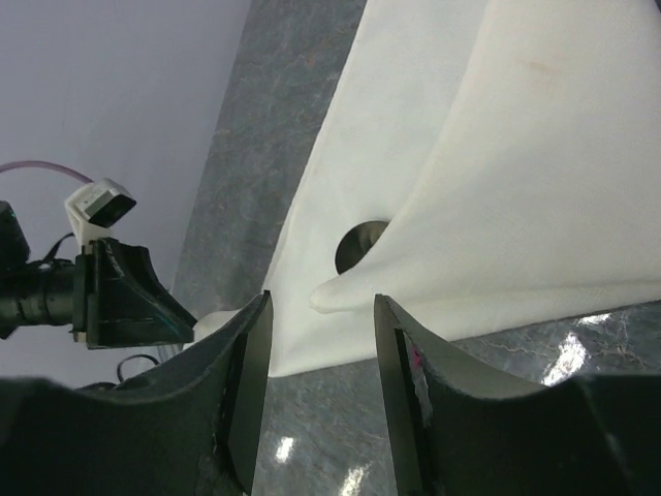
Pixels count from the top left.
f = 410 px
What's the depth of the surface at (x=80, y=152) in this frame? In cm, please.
64.6 cm

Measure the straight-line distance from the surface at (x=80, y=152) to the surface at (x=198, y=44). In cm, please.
26.2 cm

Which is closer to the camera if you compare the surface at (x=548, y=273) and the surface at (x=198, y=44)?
the surface at (x=548, y=273)

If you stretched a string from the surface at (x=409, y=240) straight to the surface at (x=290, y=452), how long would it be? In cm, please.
22.3 cm

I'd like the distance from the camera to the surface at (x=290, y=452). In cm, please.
35.5 cm

